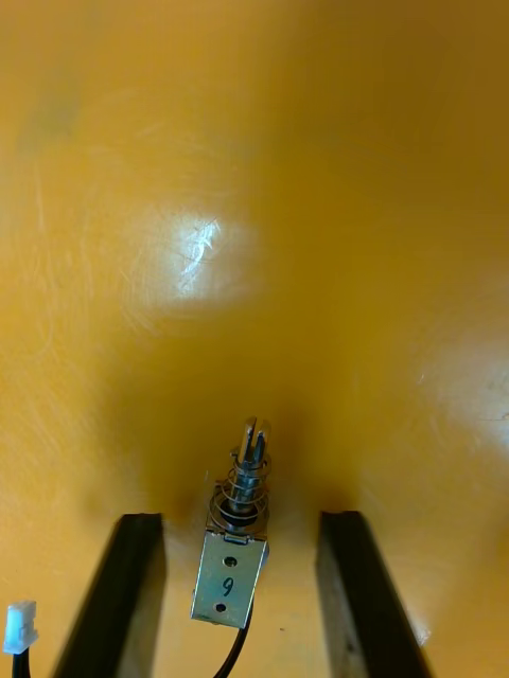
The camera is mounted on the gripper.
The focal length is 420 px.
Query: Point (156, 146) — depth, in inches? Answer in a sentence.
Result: From where the picture was taken, point (156, 146) is about 3.0 in away.
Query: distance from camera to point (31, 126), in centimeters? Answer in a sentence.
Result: The distance from the camera to point (31, 126) is 7.7 cm.
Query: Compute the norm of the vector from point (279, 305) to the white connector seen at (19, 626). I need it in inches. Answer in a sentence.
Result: distance from point (279, 305) to the white connector seen at (19, 626) is roughly 3.4 in
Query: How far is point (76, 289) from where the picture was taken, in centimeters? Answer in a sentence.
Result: Point (76, 289) has a depth from the camera of 8.8 cm.
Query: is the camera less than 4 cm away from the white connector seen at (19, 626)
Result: no
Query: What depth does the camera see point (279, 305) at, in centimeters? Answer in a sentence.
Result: The range from the camera to point (279, 305) is 8.4 cm.
